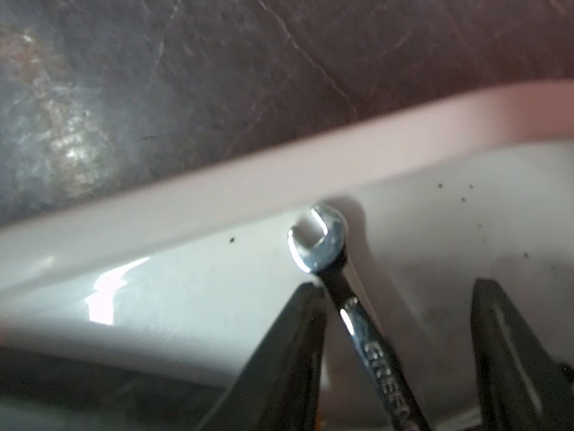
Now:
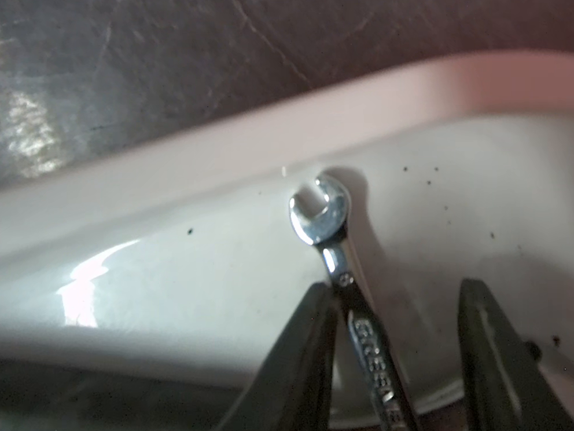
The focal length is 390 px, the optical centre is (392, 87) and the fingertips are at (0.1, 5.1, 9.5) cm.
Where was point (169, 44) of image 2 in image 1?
[216, 59]
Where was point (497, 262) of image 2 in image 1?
[529, 281]
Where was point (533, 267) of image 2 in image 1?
[565, 286]
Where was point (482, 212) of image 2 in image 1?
[517, 230]
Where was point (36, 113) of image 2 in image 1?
[93, 122]
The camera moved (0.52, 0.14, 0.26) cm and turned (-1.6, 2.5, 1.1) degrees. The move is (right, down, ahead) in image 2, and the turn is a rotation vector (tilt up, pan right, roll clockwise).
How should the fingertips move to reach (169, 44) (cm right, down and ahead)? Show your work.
Match in image 1: (216, 59)
Lens distortion: small
Without the rotation = (216, 59) rotated by (1.6, -2.5, -1.1) degrees = (194, 51)
Shift in x = 194 − 169 = 25 px
Pixels from centre = 194 − 392 = -198 px
Depth = (focal length × move right − pixels from centre × move ahead) ÷ shift = (390 × 0.52 − (-198) × 0.26) ÷ 25 = (202.8 − (-51.48)) ÷ 25 = 254.28 ÷ 25 = 10.2 cm
Right of the camera = (x − centre x) × depth ÷ focal length = (169 − 392) × 10.2 ÷ 390 = -5.8 cm
Down from the camera = (y − centre y) × depth ÷ focal length = (44 − 87) × 10.2 ÷ 390 = -1.1 cm
Offset = (right, down, depth) − fingertips = (-5.8, -1.1, 10.2) − (0.1, 5.1, 9.5) = (-5.9, -6.2, 0.7) cm
If I closed now, would that point be between the fingertips? no
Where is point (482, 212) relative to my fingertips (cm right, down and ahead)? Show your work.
Match in image 1: (517, 230)
Lens distortion: small
Without the rotation = (517, 230) rotated by (1.6, -2.5, -1.1) degrees = (500, 214)
Shift in x = 500 − 482 = 18 px
Pixels from centre = 500 − 392 = 108 px
Depth = (focal length × move right − pixels from centre × move ahead) ÷ shift = (390 × 0.52 − 108 × 0.26) ÷ 18 = (202.8 − 28.08) ÷ 18 = 174.72 ÷ 18 = 9.7 cm
Right of the camera ≈ 2.3 cm
Down from the camera ≈ 2.9 cm
Offset = (right, down, depth) − fingertips = (2.3, 2.9, 9.7) − (0.1, 5.1, 9.5) = (2.2, -2.2, 0.2) cm
If I closed now, would that point be between the fingertips? no
